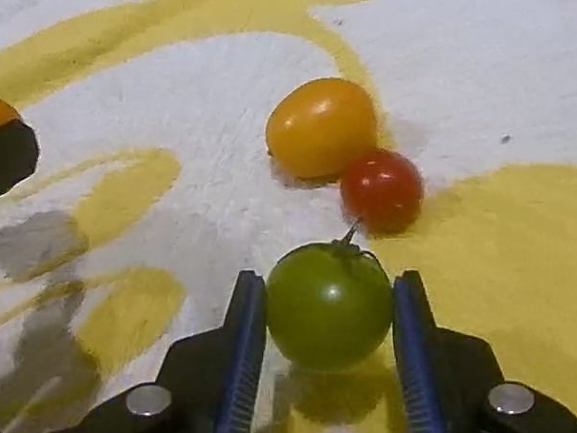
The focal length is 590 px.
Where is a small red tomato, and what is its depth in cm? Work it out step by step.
Position in the image: (380, 184)
Edge pixels: (346, 167), (417, 214)
Apparent span = sqrt((417 - 346)**2 + (214 - 167)**2) = 85 px
True span ~ 2.9 cm
Depth = focal length * true span / apparent span = 590 * 2.9 / 85 = 20.1 cm
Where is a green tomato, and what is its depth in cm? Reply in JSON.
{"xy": [328, 291], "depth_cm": 12.1}
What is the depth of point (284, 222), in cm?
21.5
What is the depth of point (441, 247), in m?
0.19
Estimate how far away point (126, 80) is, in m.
0.30
